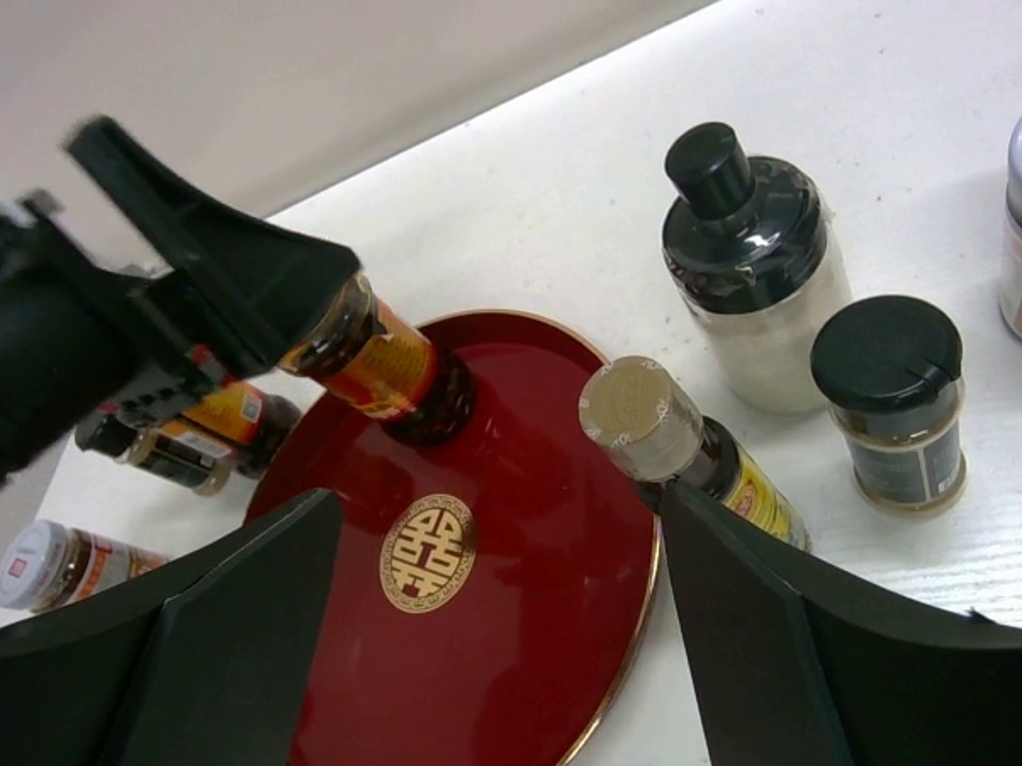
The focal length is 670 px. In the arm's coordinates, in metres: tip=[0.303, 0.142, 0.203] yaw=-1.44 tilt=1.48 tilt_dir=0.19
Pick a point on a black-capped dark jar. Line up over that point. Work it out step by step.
Black-capped dark jar: at (892, 399)
Spot straight below the gripper: (740, 663)
Offset right in the picture: about 0.083 m
Offset up in the picture: about 0.043 m
Picture right, in the arm's axes = (cos(yaw), sin(yaw)) = (cos(-1.44), sin(-1.44)) = (0.130, -0.991)
Picture up, in the arm's axes = (-sin(yaw), cos(yaw)) = (0.991, 0.130)
Move = offset right * picture right + offset up * picture up = 0.083 * (0.130, -0.991) + 0.043 * (0.991, 0.130) = (0.053, -0.077) m
New position = tip + move = (0.303, 0.142) + (0.053, -0.077) = (0.356, 0.065) m
Distance to move = sqrt(0.053^2 + (-0.077)^2) = 0.093 m
Lined up already (within 0.02 m)? 0.093 >= 0.02, so no
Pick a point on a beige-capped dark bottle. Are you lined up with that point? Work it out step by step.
Beige-capped dark bottle: at (645, 416)
Spot straight below the gripper: (740, 663)
Offset right in the picture: about 0.025 m, ignoring height (the point only appears left of the landing spot because of the viewpoint)
Offset up in the picture: about 0.031 m
Picture right, in the arm's axes = (cos(yaw), sin(yaw)) = (cos(-1.44), sin(-1.44)) = (0.130, -0.991)
Picture up, in the arm's axes = (-sin(yaw), cos(yaw)) = (0.991, 0.130)
Move = offset right * picture right + offset up * picture up = 0.025 * (0.130, -0.991) + 0.031 * (0.991, 0.130) = (0.034, -0.021) m
New position = tip + move = (0.303, 0.142) + (0.034, -0.021) = (0.337, 0.121) m
Distance to move = sqrt(0.034^2 + (-0.021)^2) = 0.040 m
Lined up (within 0.02 m)? 0.040 >= 0.02, so no
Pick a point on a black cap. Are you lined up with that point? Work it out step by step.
Black cap: at (756, 255)
Spot straight below the gripper: (740, 663)
Offset right in the picture: about 0.060 m
Offset up in the picture: about 0.108 m
Picture right, in the arm's axes = (cos(yaw), sin(yaw)) = (cos(-1.44), sin(-1.44)) = (0.130, -0.991)
Picture up, in the arm's axes = (-sin(yaw), cos(yaw)) = (0.991, 0.130)
Move = offset right * picture right + offset up * picture up = 0.060 * (0.130, -0.991) + 0.108 * (0.991, 0.130) = (0.115, -0.045) m
New position = tip + move = (0.303, 0.142) + (0.115, -0.045) = (0.418, 0.097) m
Distance to move = sqrt(0.115^2 + (-0.045)^2) = 0.123 m
Lined up (within 0.02 m)? 0.123 >= 0.02, so no
